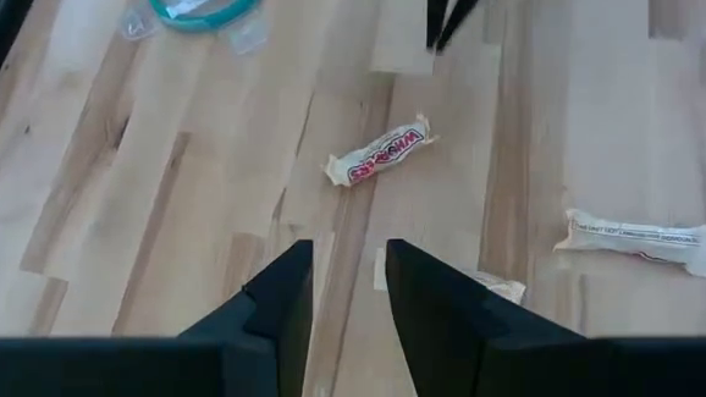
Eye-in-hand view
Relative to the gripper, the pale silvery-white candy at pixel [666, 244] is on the right.
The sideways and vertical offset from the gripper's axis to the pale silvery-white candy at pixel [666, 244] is 19.3 cm to the right and 5.3 cm down.
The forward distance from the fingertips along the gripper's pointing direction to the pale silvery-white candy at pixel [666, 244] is 10.8 cm.
